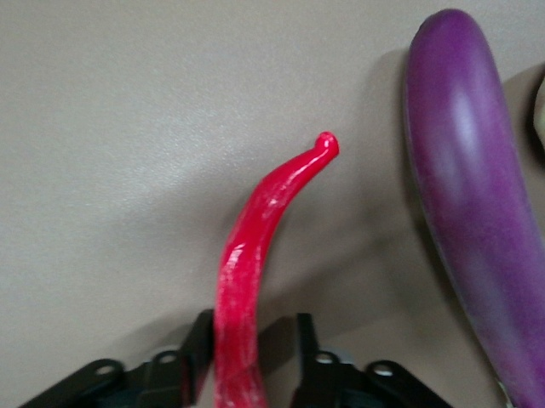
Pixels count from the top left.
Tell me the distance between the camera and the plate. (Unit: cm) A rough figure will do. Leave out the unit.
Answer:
No plate in this image
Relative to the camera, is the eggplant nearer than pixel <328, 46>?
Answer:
Yes
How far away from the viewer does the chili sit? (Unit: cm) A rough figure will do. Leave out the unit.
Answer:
14
